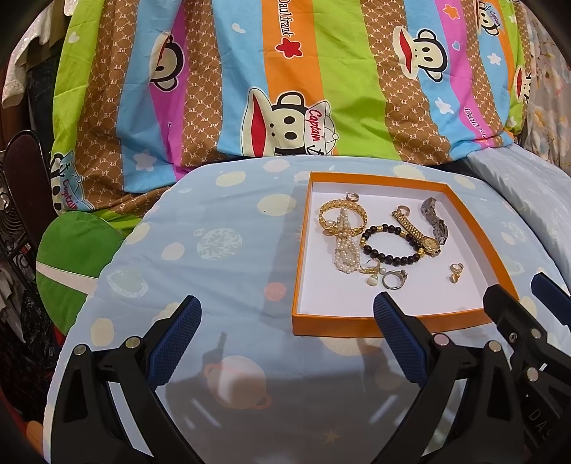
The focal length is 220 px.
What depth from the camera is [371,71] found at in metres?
0.404

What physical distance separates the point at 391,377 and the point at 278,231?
0.596 ft

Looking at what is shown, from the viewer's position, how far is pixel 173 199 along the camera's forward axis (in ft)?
1.031

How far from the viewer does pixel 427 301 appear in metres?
0.156

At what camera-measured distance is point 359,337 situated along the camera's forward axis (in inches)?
5.62

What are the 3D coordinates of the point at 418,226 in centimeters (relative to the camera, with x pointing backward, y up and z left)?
(-23.2, 0.6, -16.1)

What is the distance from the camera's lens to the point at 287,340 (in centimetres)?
14.8

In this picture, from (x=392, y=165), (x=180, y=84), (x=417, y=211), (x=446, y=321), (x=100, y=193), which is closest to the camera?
(x=446, y=321)

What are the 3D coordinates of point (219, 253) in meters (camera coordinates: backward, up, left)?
(-0.221, -0.022, 0.069)

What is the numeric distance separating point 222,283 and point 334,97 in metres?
0.456

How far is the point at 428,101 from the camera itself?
408 mm

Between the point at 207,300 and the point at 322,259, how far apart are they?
0.367ft

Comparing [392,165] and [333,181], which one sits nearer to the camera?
[333,181]

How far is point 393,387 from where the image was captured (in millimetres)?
109

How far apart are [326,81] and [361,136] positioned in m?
0.155

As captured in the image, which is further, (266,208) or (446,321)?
(266,208)

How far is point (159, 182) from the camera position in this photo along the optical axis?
47.7cm

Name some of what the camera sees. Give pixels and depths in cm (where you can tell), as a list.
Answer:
- black bead bracelet [390,258]
- pearl strand [344,250]
- gold watch [417,232]: 21.9 cm
- striped cartoon-monkey blanket [285,89]: 41.7 cm
- silver ring [392,278]
- green cushion [71,257]
